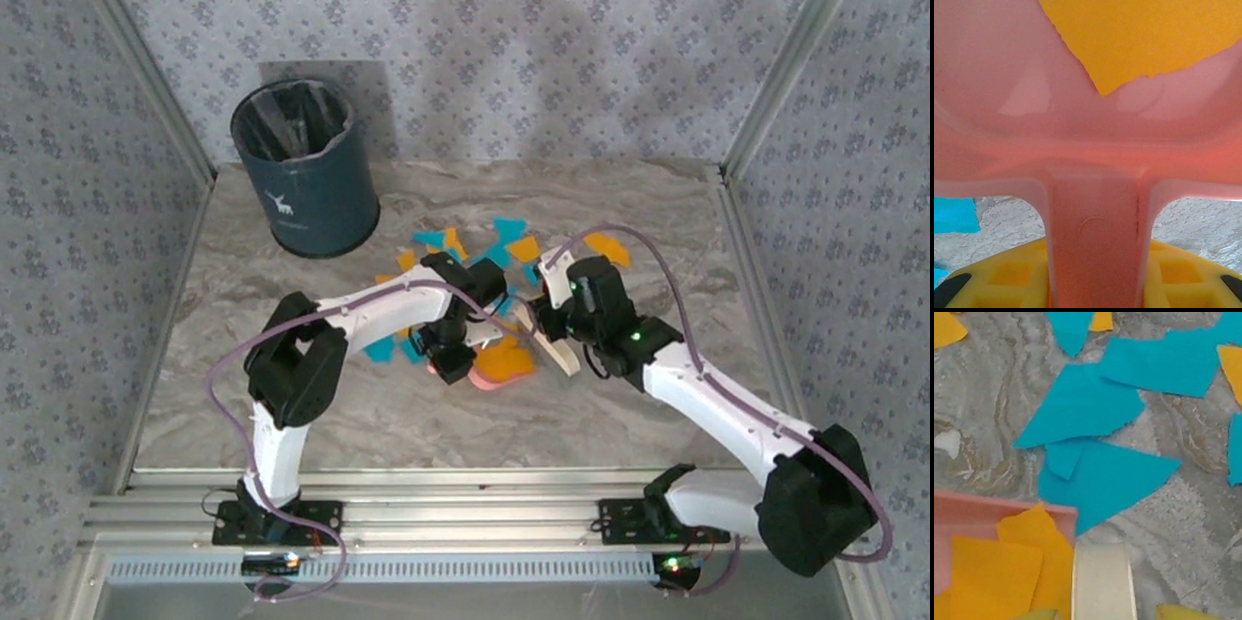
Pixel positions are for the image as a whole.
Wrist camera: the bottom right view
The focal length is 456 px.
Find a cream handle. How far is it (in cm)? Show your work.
Location: (1103, 601)
Opposite edges: (1072, 615), (1136, 615)
Size in pixels = 1136 - 1072 = 64 px
True size ~ 1.3 cm
Distance from the camera = focal length * true size / size in pixels = 456 * 1.3 / 64 = 9.3 cm
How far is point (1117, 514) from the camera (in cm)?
27.4
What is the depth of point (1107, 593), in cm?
9.3
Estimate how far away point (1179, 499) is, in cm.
27.9
